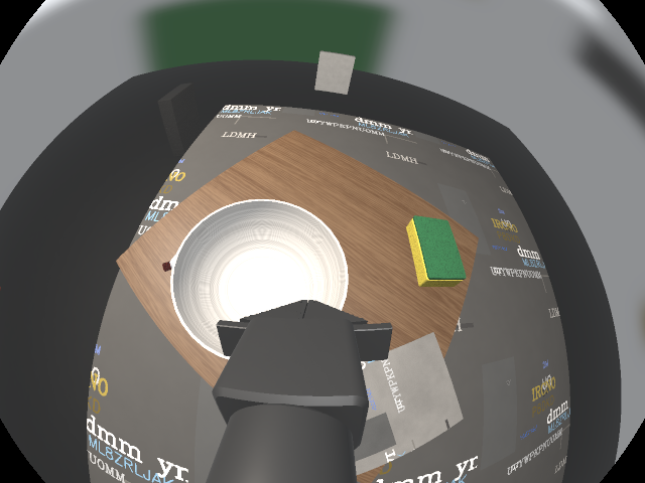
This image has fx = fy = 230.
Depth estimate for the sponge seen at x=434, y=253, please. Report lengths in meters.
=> I'd say 0.297 m.
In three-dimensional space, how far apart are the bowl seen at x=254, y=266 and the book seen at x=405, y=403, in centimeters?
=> ~24.8 cm
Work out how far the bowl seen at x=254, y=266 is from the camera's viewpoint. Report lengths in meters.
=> The bowl seen at x=254, y=266 sits about 0.281 m away.
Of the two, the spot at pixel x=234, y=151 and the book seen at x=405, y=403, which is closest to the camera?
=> Looks like the book seen at x=405, y=403.
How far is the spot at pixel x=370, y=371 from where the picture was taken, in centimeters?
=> The depth is 21.9 cm.
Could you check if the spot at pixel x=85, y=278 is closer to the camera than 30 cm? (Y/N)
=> N.
